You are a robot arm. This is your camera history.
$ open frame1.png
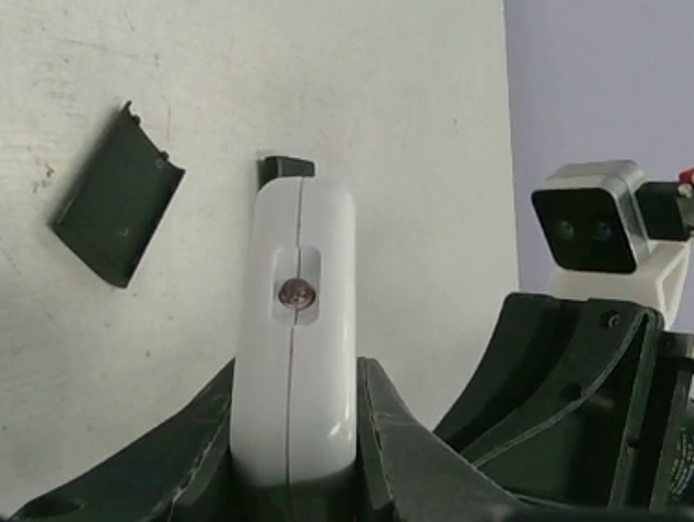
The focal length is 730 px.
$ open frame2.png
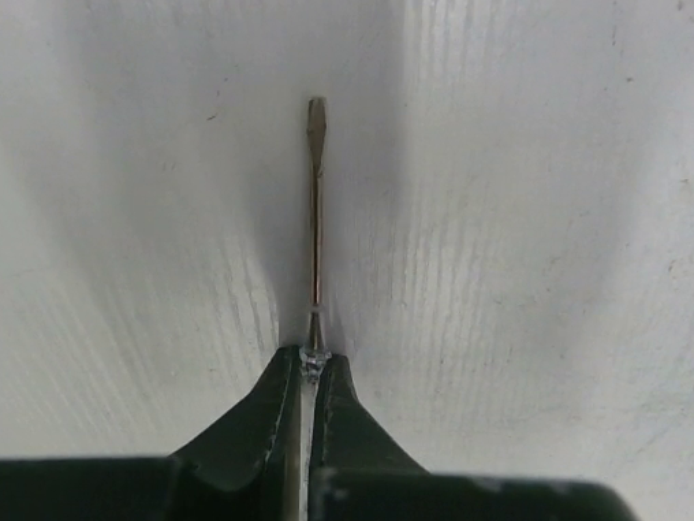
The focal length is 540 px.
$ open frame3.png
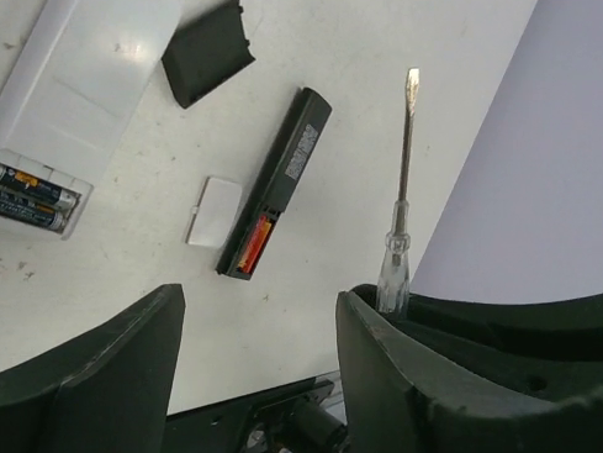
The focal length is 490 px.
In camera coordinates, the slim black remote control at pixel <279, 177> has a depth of three hundred fifty-five millimetres.
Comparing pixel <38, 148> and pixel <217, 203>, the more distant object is pixel <217, 203>.
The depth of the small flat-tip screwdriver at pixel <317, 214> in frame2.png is one hundred twenty-one millimetres.
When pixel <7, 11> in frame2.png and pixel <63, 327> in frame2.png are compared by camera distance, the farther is pixel <63, 327> in frame2.png.
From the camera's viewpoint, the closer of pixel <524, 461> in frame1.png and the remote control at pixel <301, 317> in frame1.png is the remote control at pixel <301, 317> in frame1.png.
